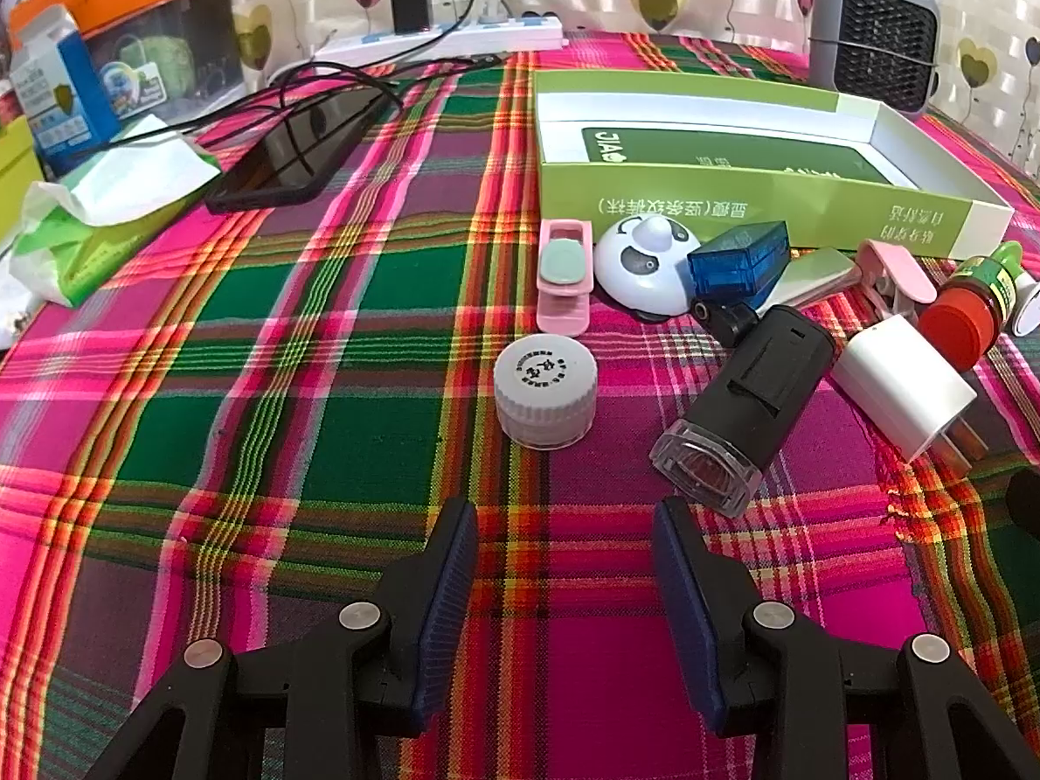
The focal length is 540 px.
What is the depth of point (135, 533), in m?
0.12
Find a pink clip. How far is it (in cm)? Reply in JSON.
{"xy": [565, 275], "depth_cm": 16.0}
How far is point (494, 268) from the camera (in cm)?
19.7
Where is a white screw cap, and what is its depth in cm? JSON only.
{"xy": [544, 391], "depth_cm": 13.3}
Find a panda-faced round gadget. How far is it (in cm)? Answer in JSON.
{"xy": [645, 264], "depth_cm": 17.3}
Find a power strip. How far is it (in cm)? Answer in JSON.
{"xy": [454, 45], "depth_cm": 45.0}
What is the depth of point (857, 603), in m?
0.11
